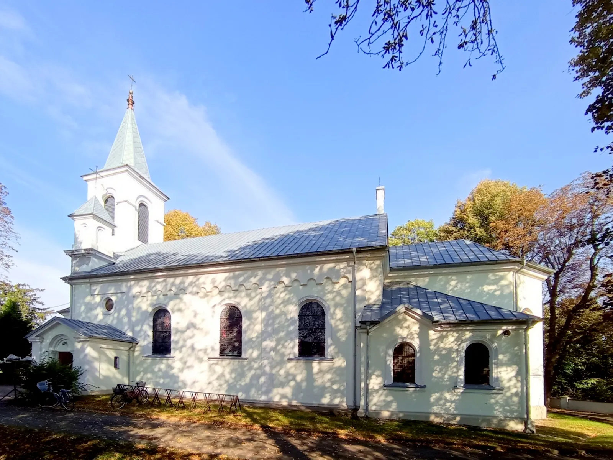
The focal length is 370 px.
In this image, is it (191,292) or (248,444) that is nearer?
(248,444)

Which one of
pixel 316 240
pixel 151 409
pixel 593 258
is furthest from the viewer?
pixel 593 258

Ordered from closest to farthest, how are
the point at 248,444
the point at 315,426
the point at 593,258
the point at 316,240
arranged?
the point at 248,444 → the point at 315,426 → the point at 316,240 → the point at 593,258

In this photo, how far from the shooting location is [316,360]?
44.8ft

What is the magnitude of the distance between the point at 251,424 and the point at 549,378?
17.6 m

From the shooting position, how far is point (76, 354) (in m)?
15.8

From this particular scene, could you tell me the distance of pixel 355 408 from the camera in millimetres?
12773

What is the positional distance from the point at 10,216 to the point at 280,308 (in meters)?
19.3

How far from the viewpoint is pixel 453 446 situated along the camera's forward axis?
9.19 metres

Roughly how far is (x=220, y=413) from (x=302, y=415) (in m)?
2.81

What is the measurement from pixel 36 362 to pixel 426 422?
52.9ft

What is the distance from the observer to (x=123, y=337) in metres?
16.8

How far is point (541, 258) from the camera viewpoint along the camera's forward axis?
2119 centimetres

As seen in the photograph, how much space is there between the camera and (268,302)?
14.9 m

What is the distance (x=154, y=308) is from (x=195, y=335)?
262cm

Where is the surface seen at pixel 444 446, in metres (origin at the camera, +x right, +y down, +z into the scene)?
(3.42, 5.36, 9.16)

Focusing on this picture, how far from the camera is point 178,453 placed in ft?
26.7

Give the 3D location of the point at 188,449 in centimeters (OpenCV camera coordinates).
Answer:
(-270, 501, 845)

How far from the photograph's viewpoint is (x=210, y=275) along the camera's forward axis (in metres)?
16.2

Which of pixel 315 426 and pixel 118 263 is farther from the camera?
pixel 118 263

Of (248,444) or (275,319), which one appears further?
(275,319)

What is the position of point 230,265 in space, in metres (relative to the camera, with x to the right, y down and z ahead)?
(-3.24, 1.51, 15.74)

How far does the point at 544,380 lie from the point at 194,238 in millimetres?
20899
